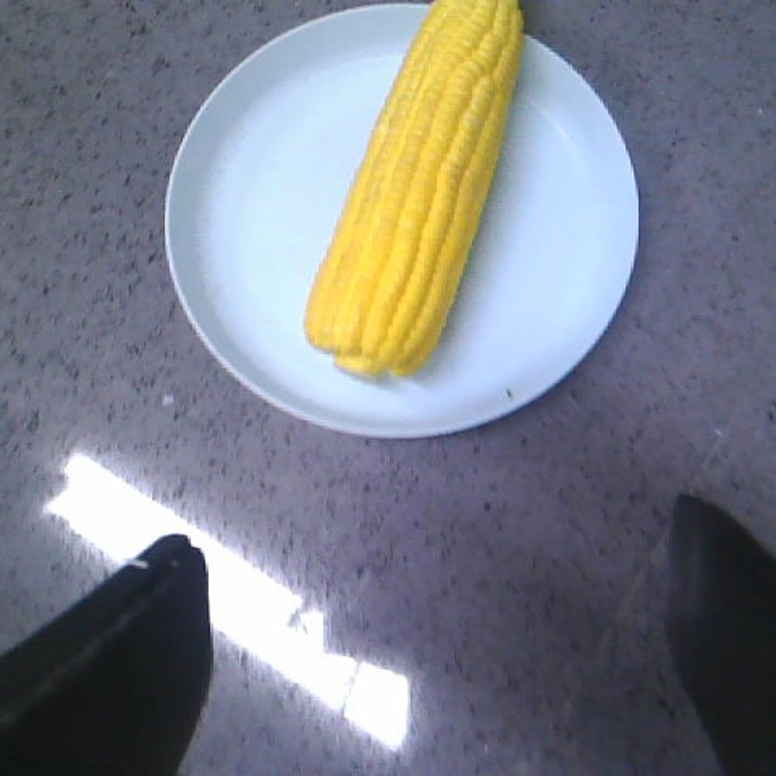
how much do we shift the wrist sideways to center the fingers on the plate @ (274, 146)
(in cm)
left: 7.0 cm
Which way is the corn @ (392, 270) from the fingertips, left or right, and how far (cm)?
left: 1.7 cm
Relative to the claw's center line in the wrist camera, how far up or down is the plate (cm)?
up: 4.1 cm
Along the approach direction, how far is the corn past the fingertips (cm)?
17.6 cm
